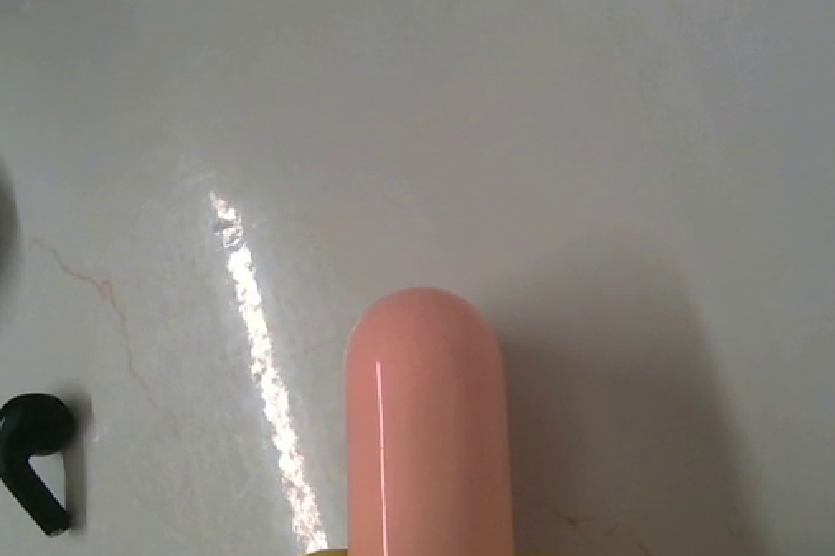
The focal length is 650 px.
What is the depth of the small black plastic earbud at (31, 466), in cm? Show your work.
Physical span ≈ 2.7 cm
Edge pixels: (28, 514), (37, 394)
Span in pixels = √((37 - 28)² + (514 - 394)²) = 120 px
Distance from the camera = focal length × physical span / span in pixels = 650 × 2.7 / 120 = 14.6 cm
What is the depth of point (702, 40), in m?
0.107
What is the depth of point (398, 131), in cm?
12.6
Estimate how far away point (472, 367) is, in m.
0.081
